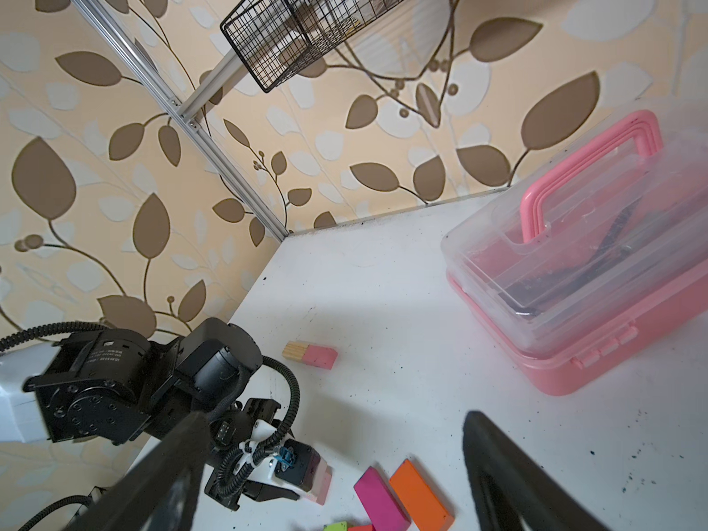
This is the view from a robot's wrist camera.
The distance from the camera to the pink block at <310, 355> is 20.3 inches.
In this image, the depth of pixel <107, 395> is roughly 9.1 inches.
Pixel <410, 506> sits 11.8 inches from the camera.
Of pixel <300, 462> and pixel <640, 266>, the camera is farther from pixel <300, 462>.
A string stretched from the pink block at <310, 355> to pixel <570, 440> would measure 14.0 inches.
